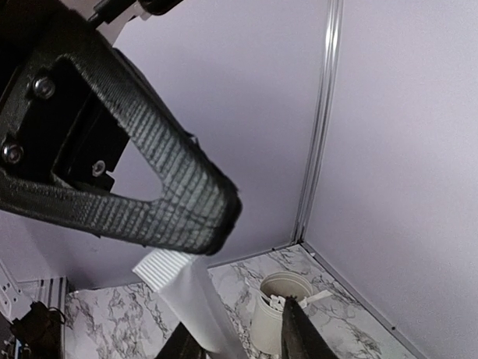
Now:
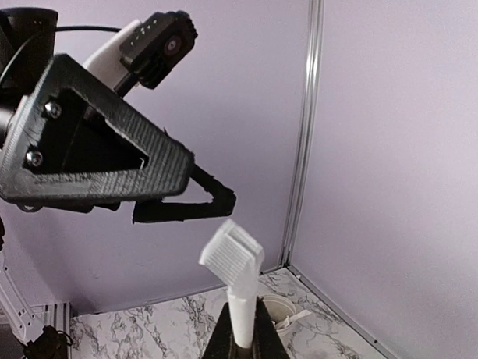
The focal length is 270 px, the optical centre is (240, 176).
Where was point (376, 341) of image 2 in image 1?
[394, 328]
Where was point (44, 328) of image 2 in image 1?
[31, 304]
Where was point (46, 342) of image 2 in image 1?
[34, 319]
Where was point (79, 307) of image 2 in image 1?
[76, 282]
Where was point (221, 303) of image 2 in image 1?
[229, 281]
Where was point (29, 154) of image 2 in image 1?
moved
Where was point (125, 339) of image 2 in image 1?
[122, 317]
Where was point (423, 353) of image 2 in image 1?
[444, 344]
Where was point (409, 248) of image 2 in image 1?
[437, 226]
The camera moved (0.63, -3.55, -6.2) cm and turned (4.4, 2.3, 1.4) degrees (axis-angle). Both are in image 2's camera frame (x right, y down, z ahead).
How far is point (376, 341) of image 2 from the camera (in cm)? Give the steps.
In image 1: (394, 328)
Lens distortion: too large to triangulate
Depth by eye ≈ 57.7 cm
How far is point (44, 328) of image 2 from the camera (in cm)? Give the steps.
In image 1: (31, 304)
Lens distortion: too large to triangulate
Depth by eye ≈ 36.3 cm
